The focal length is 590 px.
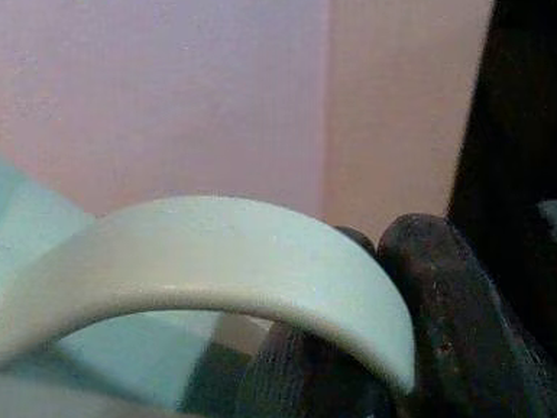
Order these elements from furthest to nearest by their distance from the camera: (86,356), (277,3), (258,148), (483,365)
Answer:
(258,148)
(277,3)
(86,356)
(483,365)

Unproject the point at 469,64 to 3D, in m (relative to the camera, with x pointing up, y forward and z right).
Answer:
(0.096, 0.373, 0.127)

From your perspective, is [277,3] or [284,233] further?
[277,3]

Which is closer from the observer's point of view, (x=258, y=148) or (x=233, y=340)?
(x=233, y=340)

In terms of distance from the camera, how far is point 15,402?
75 mm

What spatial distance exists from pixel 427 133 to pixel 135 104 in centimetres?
20.7

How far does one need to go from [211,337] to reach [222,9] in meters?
0.31

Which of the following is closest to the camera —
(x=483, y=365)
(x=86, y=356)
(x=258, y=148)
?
(x=483, y=365)

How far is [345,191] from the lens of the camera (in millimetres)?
447

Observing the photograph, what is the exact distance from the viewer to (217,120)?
418 millimetres

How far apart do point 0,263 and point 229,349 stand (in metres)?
0.04

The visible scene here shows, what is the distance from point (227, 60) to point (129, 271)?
34.2 centimetres

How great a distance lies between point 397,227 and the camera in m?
0.08

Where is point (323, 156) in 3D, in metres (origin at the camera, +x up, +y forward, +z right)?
(0.039, 0.430, 0.034)

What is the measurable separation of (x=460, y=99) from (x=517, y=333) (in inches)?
13.85

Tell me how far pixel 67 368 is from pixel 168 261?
0.094ft

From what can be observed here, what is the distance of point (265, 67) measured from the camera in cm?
38.9

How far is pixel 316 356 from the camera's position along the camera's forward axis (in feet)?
0.20

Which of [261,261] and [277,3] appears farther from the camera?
[277,3]

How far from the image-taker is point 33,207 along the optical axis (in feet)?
0.29

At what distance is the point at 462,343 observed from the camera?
0.06m

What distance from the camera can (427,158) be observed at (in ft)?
1.38

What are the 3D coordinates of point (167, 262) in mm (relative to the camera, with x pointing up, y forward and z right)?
(-6, 62, -12)
